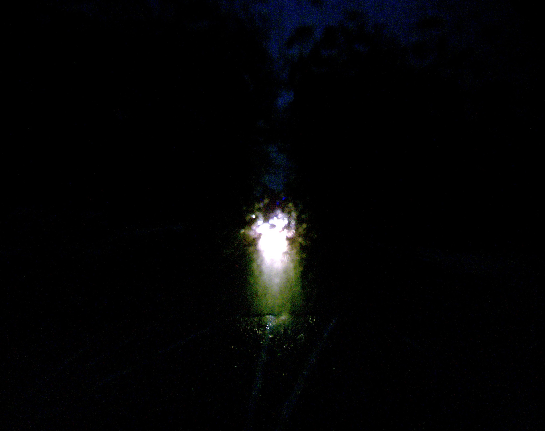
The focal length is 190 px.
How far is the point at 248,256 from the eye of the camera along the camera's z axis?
27.6ft

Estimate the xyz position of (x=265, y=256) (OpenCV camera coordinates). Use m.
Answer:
(-0.36, 1.64, 8.05)

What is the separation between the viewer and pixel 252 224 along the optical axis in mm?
27301

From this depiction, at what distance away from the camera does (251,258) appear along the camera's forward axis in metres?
7.92

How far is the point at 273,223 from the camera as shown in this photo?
1918 centimetres

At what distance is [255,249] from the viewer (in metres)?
10.2

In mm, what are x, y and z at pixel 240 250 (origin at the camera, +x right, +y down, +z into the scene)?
(-1727, 1699, 9926)

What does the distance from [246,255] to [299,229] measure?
15.8 meters

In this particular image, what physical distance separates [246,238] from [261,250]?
4.40 m

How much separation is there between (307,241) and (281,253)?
4248mm

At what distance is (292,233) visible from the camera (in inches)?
732

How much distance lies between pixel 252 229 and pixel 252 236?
31.6 ft

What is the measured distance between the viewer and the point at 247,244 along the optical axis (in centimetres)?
1181

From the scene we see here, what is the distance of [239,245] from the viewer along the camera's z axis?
10995mm

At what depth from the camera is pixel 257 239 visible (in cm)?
1501

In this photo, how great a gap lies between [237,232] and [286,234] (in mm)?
5597

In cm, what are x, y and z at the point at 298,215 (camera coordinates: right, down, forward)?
(913, -67, 7156)
